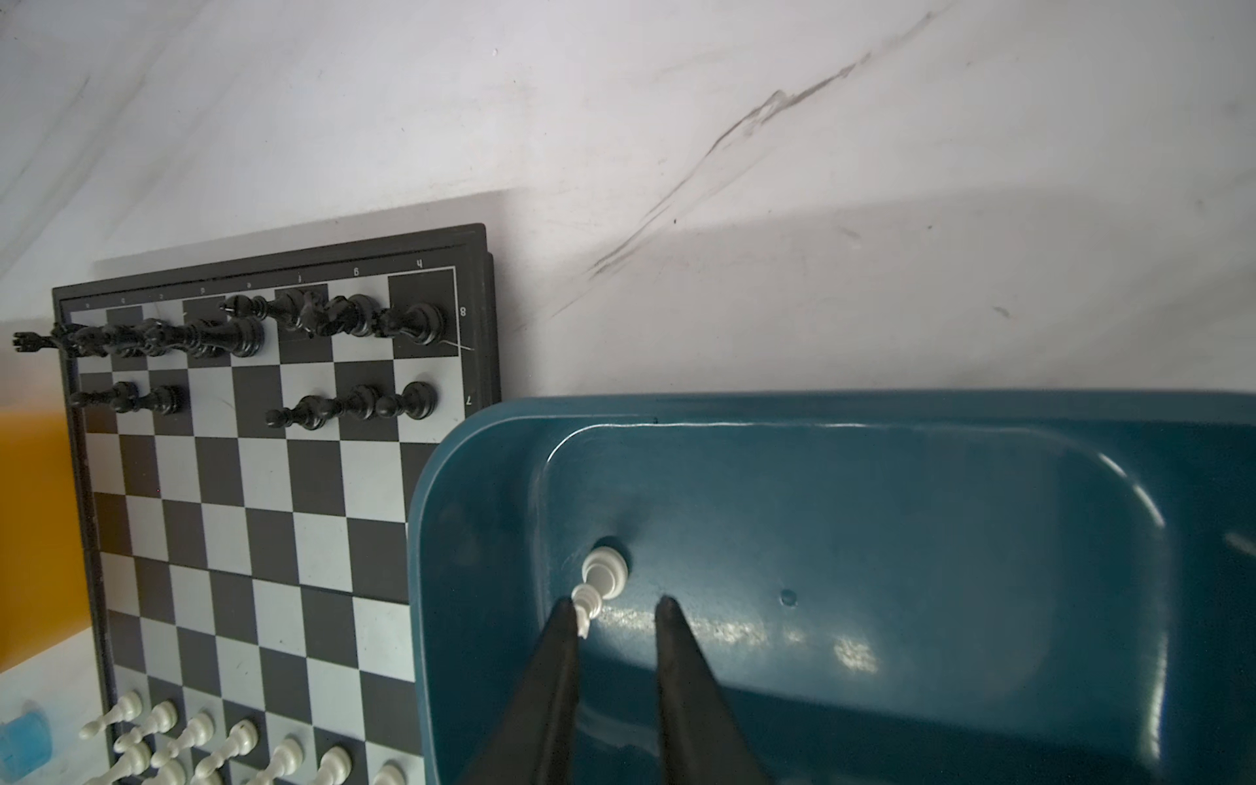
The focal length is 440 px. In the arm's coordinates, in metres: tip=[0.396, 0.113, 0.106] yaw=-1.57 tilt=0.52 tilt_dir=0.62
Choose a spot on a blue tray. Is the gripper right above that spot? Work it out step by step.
Blue tray: at (961, 576)
Spot straight below the gripper: (675, 491)
Error right in the picture ≈ 0.100 m
Error up in the picture ≈ -0.019 m
Picture right, in the arm's axes = (cos(yaw), sin(yaw)) = (cos(-1.57), sin(-1.57)) = (0.001, -1.000)
Picture up, in the arm's axes = (-sin(yaw), cos(yaw)) = (1.000, 0.001)
Move = error right * picture right + error up * picture up = 0.100 * (0.001, -1.000) + (-0.019) * (1.000, 0.001) = (-0.019, -0.100) m
Target = tip + move = (0.396, 0.113) + (-0.019, -0.100) = (0.377, 0.013) m
Distance to move = sqrt((-0.019)^2 + (-0.100)^2) = 0.102 m
Lined up (within 0.02 m)? 0.102 >= 0.02, so no
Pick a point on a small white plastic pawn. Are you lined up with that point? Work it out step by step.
Small white plastic pawn: at (163, 715)
Spot straight below the gripper: (675, 491)
Error right in the picture ≈ -0.305 m
Error up in the picture ≈ -0.152 m
Picture right, in the arm's axes = (cos(yaw), sin(yaw)) = (cos(-1.57), sin(-1.57)) = (0.001, -1.000)
Picture up, in the arm's axes = (-sin(yaw), cos(yaw)) = (1.000, 0.001)
Move = error right * picture right + error up * picture up = -0.305 * (0.001, -1.000) + (-0.152) * (1.000, 0.001) = (-0.152, 0.305) m
Target = tip + move = (0.396, 0.113) + (-0.152, 0.305) = (0.244, 0.418) m
Distance to move = sqrt((-0.152)^2 + 0.305^2) = 0.341 m
Lined up (within 0.02 m)? 0.341 >= 0.02, so no
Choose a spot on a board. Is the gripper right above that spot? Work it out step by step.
Board: at (246, 521)
Spot straight below the gripper: (675, 491)
Error right in the picture ≈ -0.229 m
Error up in the picture ≈ -0.033 m
Picture right, in the arm's axes = (cos(yaw), sin(yaw)) = (cos(-1.57), sin(-1.57)) = (0.001, -1.000)
Picture up, in the arm's axes = (-sin(yaw), cos(yaw)) = (1.000, 0.001)
Move = error right * picture right + error up * picture up = -0.229 * (0.001, -1.000) + (-0.033) * (1.000, 0.001) = (-0.033, 0.229) m
Target = tip + move = (0.396, 0.113) + (-0.033, 0.229) = (0.363, 0.342) m
Distance to move = sqrt((-0.033)^2 + 0.229^2) = 0.231 m
Lined up (within 0.02 m)? 0.231 >= 0.02, so no
